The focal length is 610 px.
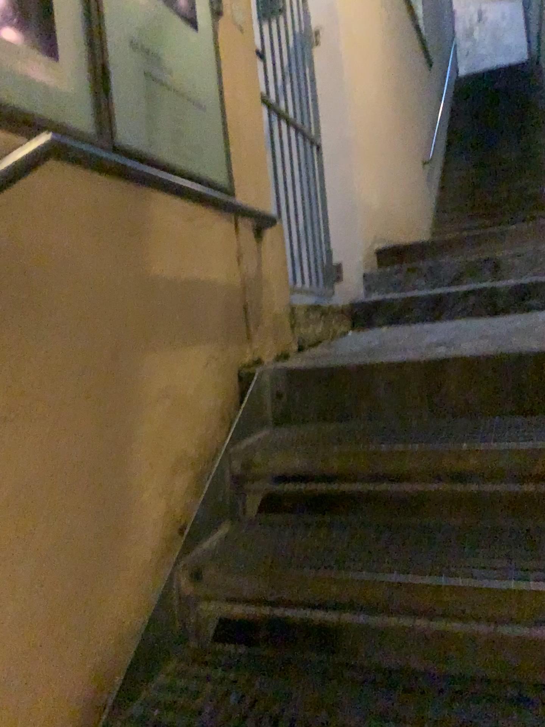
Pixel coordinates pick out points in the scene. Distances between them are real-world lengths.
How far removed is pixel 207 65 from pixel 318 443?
1.17 meters

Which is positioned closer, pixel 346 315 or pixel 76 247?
pixel 76 247

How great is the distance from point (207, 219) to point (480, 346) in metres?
1.09

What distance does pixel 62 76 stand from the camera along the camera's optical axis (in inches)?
48.2

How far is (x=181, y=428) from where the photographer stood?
4.97ft

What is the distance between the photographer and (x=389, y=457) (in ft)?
4.44

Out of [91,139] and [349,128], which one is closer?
[91,139]

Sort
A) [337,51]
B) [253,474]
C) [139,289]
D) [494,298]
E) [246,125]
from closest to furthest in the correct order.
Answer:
[139,289]
[253,474]
[246,125]
[494,298]
[337,51]

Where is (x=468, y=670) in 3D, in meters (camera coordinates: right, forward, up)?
(0.35, 1.06, -0.55)

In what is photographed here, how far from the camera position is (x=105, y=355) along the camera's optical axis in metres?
1.24

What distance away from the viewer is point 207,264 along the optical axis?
5.70 feet

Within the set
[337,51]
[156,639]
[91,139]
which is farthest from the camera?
[337,51]

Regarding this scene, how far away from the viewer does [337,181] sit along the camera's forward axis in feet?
11.7

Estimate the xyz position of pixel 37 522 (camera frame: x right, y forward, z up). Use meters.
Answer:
(-0.39, 1.02, -0.28)

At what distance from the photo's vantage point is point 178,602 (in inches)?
48.6

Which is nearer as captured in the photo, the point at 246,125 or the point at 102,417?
the point at 102,417

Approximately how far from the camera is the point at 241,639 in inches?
59.2

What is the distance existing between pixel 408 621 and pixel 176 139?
1270 millimetres

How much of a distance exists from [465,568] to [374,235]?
3.00 metres

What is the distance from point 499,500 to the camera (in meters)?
1.28

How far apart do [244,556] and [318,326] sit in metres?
1.51

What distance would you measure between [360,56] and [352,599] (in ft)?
13.2

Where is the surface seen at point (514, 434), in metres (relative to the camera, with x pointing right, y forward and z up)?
(0.57, 1.41, -0.18)
